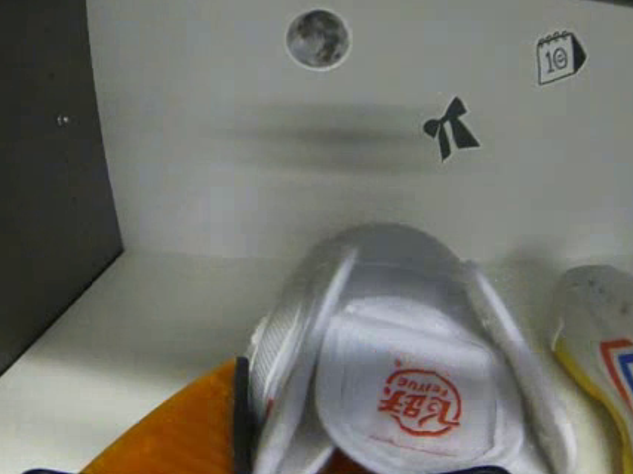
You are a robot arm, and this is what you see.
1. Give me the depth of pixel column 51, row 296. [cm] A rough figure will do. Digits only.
28
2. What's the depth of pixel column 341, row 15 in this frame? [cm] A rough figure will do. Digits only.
28
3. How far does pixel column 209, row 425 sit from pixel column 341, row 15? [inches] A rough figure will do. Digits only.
11
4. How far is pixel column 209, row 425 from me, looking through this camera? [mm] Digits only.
104
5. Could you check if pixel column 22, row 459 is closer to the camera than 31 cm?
Yes.
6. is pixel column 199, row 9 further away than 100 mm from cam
Yes.
